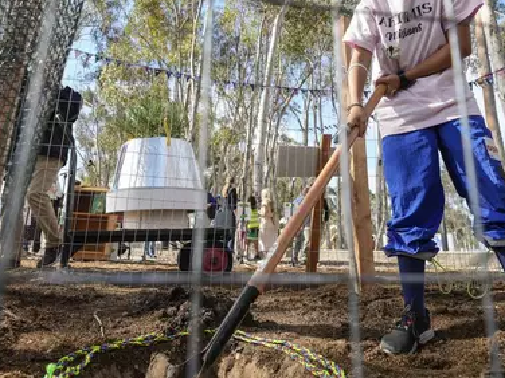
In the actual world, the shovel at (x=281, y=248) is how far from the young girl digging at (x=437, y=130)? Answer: ~0.7 meters.
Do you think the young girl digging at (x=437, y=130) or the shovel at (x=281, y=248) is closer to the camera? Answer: The shovel.
